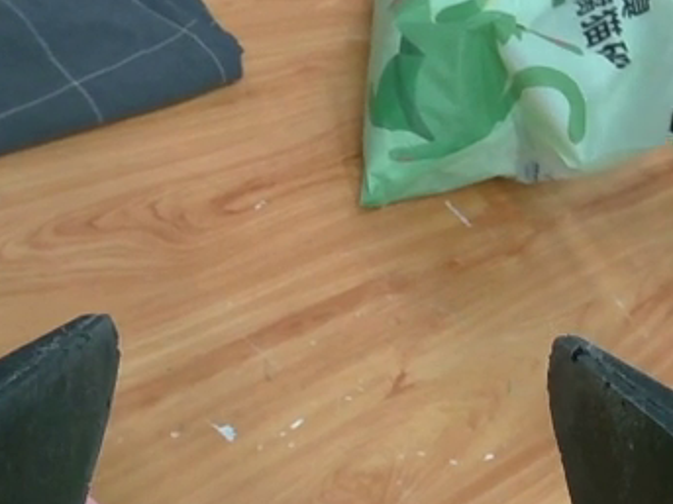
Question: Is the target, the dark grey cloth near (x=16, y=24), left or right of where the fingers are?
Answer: left

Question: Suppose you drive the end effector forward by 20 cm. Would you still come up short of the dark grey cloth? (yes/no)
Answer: yes

